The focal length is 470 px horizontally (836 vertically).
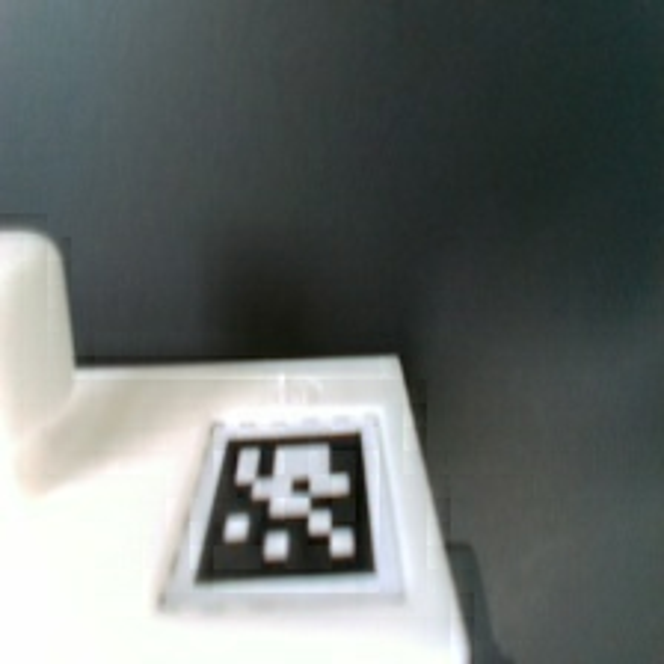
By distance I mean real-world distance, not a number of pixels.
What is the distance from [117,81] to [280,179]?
33 millimetres

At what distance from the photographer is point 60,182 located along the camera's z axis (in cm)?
9.4

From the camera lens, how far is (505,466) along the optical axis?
4.05 inches

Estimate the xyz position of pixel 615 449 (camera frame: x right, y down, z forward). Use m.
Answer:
(0.060, 0.015, 0.101)

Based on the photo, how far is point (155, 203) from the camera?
0.309ft

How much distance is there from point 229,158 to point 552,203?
6.4 cm

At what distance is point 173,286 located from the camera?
0.098 meters

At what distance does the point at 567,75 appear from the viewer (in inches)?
3.47

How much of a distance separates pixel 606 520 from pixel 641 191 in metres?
0.041

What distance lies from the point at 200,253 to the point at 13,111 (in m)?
0.039

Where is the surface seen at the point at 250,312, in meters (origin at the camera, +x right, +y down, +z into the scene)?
(-0.018, -0.002, 0.098)

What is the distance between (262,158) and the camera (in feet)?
0.303

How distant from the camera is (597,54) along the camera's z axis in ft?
0.287

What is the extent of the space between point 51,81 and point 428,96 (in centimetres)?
7.2

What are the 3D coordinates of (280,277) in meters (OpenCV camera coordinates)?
(-0.012, -0.006, 0.097)

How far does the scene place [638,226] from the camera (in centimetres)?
9.3

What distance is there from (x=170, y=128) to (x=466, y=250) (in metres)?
0.060

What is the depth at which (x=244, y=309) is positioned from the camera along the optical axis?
98 mm
